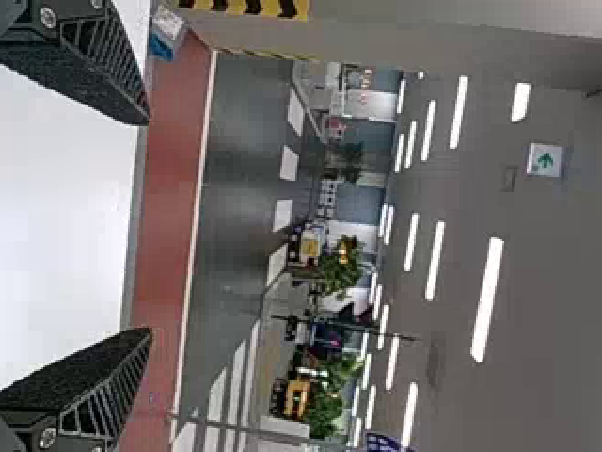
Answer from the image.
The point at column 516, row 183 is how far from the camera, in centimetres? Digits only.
389.8
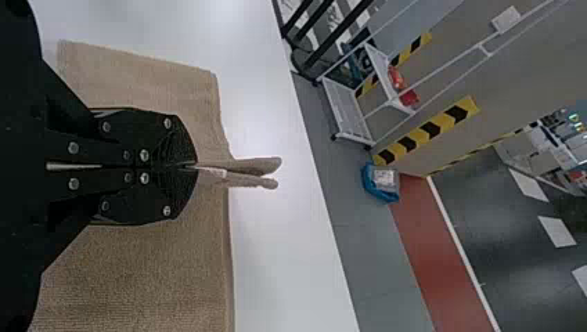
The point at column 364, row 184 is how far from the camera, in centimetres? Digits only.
211.6
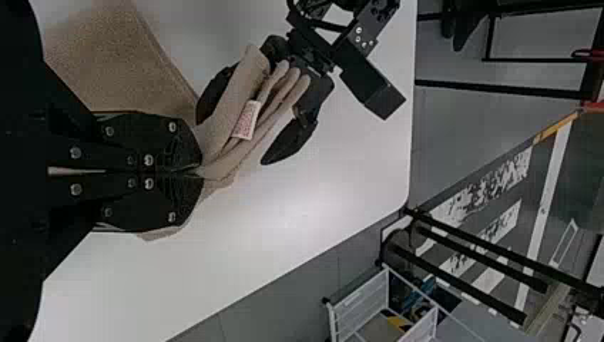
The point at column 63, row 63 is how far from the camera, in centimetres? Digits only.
31.7
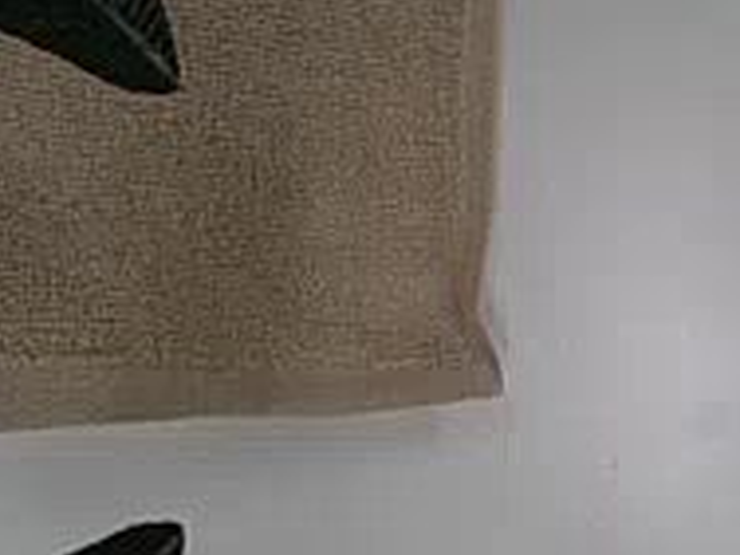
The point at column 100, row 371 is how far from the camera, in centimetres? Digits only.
22.7
